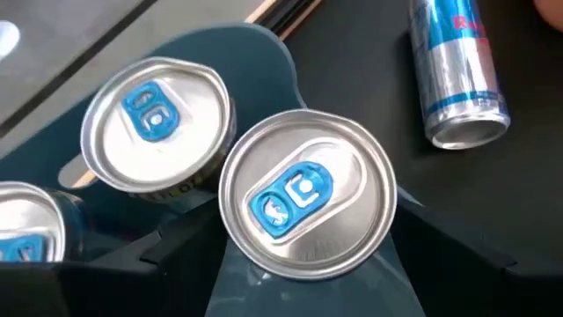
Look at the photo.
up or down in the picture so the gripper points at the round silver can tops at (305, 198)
up

